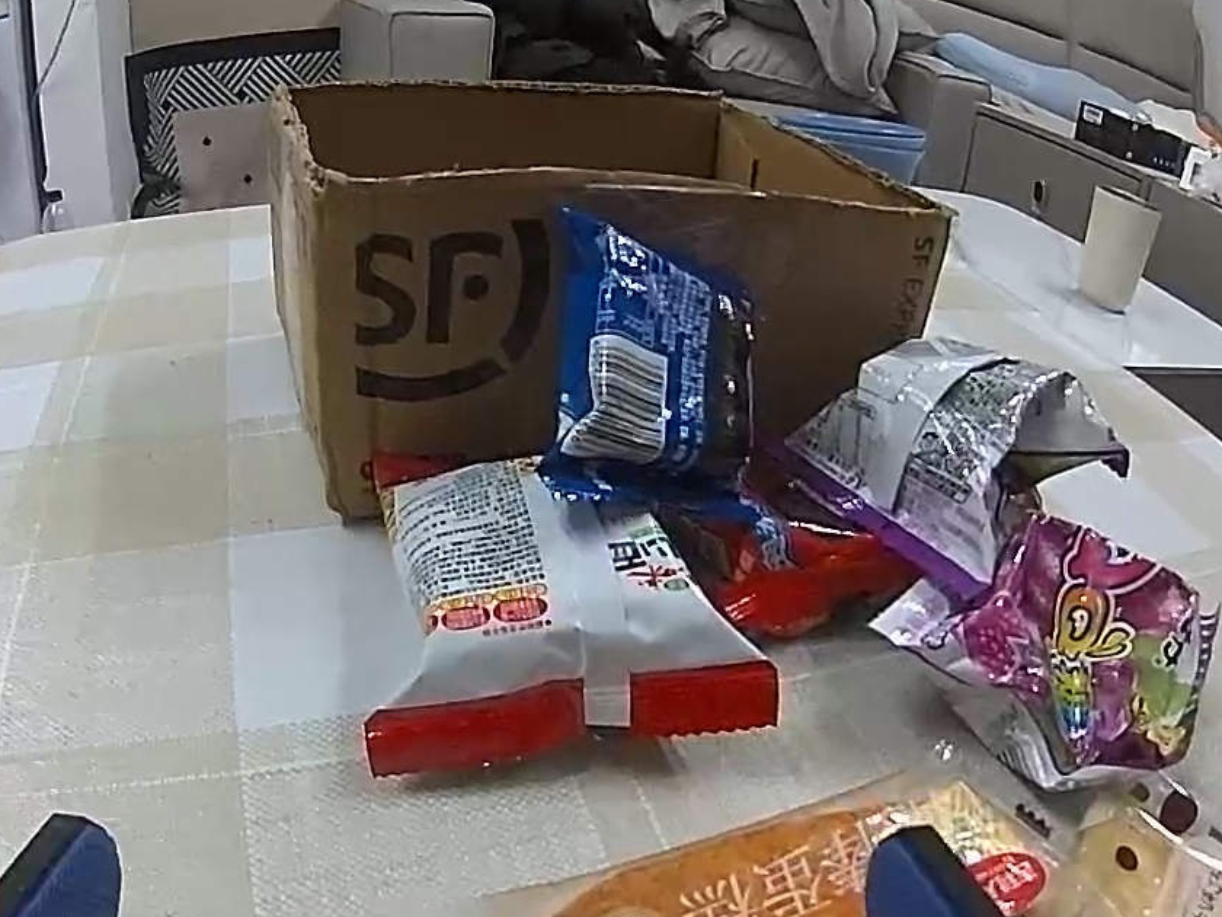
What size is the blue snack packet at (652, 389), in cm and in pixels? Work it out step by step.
True size ≈ 7.9 cm
Endpoints: (645, 500), (663, 251)
Size in the image = √((663 - 645)² + (500 - 251)²) = 250 px
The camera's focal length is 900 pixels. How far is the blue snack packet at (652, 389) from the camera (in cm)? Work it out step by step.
Distance = focal length · true size / size in the image = 900 · 7.9 / 250 = 28.4 cm
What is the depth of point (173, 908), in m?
0.216
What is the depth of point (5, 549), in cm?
33.6
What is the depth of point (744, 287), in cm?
30.6
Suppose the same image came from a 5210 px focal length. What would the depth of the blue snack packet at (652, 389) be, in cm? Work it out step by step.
Distance = focal length · true size / size in the image = 5210 · 7.9 / 250 = 164.6 cm
